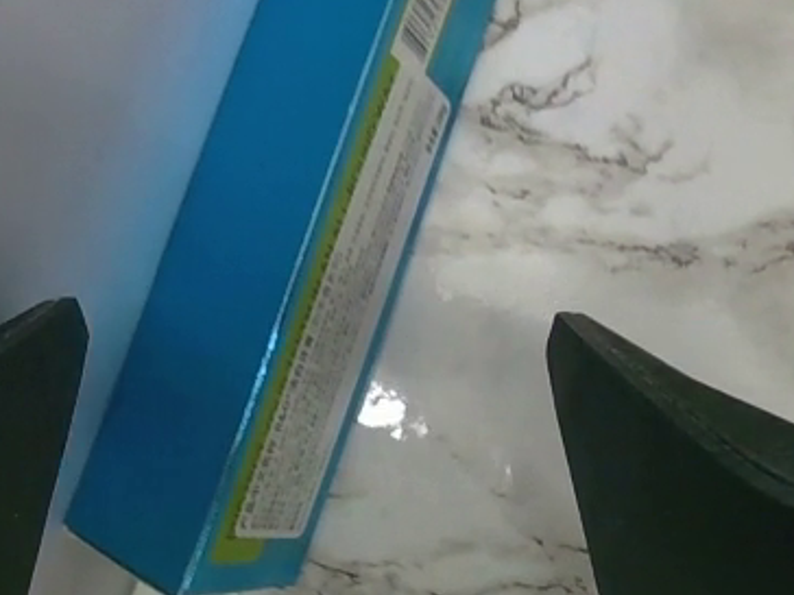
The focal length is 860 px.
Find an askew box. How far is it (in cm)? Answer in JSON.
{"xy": [219, 443], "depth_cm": 18.6}
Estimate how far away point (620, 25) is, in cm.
24.2
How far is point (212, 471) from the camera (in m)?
0.185
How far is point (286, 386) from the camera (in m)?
0.195
